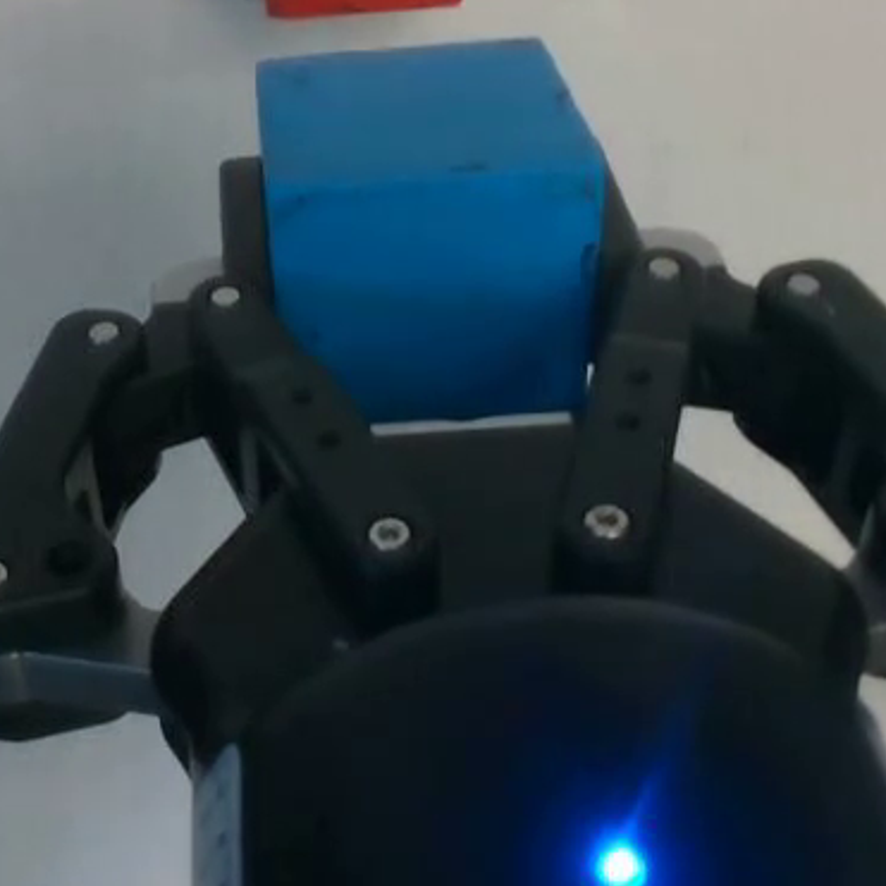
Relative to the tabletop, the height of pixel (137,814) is 0 millimetres.
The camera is 395 millimetres above the tabletop.
